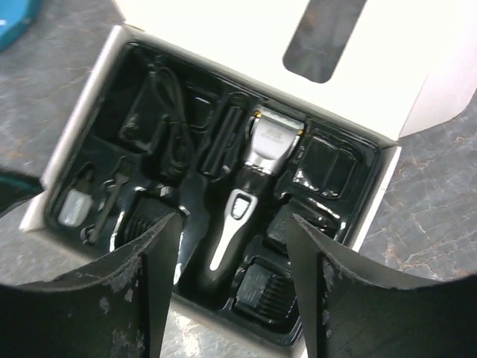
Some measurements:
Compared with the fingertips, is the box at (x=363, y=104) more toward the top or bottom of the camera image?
top

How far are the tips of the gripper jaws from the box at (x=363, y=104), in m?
0.164 m

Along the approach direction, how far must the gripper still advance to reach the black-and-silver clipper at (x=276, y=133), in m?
0.122 m

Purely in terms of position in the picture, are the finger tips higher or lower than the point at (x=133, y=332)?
higher

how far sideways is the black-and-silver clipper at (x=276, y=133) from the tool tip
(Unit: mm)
38 mm right

